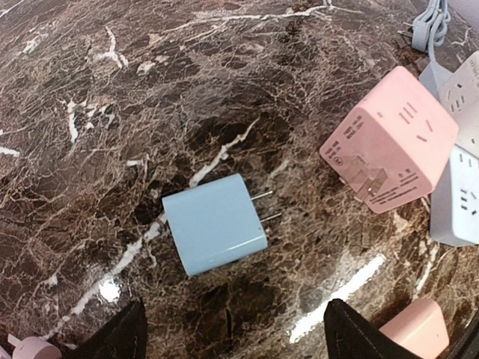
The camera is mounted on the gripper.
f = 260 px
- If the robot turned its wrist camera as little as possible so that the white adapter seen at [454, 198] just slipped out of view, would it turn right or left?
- left
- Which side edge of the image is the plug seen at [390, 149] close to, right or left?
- right
